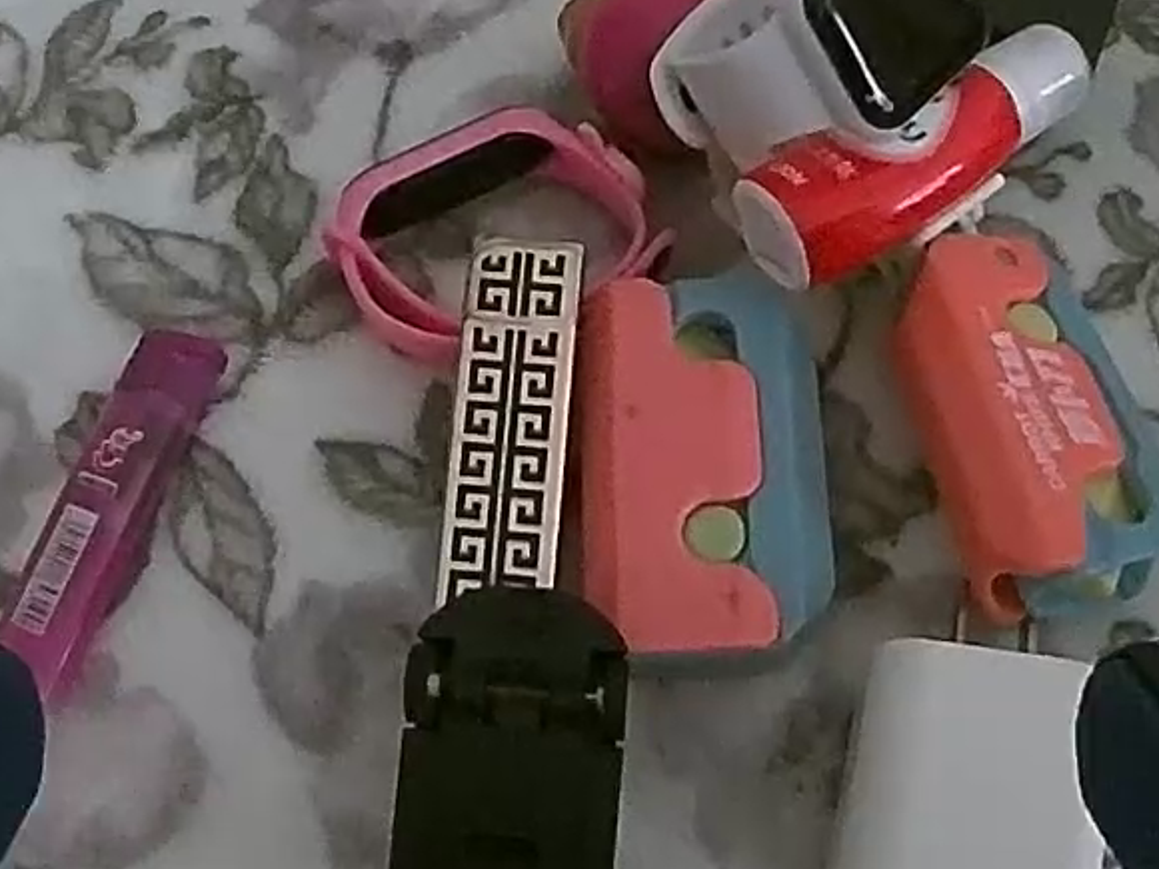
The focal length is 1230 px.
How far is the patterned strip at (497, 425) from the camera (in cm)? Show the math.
True size ≈ 2.0 cm
Edges: (451, 421), (571, 432)
Apparent size = sqrt((571 - 451)^2 + (432 - 421)^2) = 121 px
Distance = focal length * true size / apparent size = 1230 * 2.0 / 121 = 20.3 cm
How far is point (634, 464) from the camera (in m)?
0.204
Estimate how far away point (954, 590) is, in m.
0.205
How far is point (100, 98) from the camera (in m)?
0.288
